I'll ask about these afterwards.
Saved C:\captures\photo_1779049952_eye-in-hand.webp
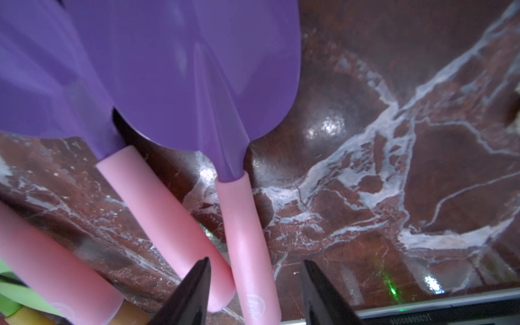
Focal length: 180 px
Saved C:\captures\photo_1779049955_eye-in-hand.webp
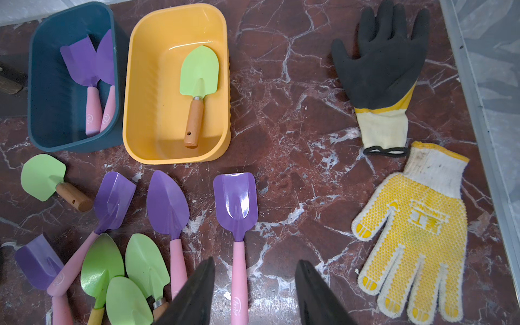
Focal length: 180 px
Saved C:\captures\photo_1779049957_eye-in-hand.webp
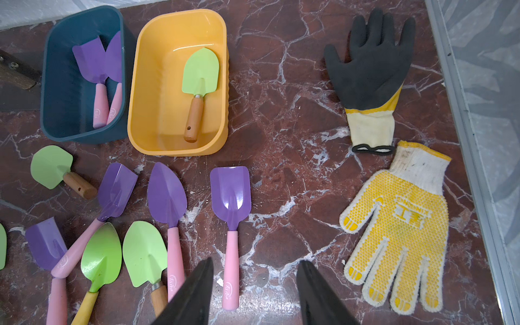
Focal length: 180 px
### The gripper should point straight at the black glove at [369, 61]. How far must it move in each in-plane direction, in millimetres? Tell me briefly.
Jog 190 mm to the right and 94 mm up.

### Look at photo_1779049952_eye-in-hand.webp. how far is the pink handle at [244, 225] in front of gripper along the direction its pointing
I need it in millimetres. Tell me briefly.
8 mm or so.

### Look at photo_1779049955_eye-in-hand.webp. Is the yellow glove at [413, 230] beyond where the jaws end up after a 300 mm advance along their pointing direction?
no

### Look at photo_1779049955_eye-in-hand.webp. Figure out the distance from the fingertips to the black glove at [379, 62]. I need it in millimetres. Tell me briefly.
Around 338 mm to the black glove at [379, 62].

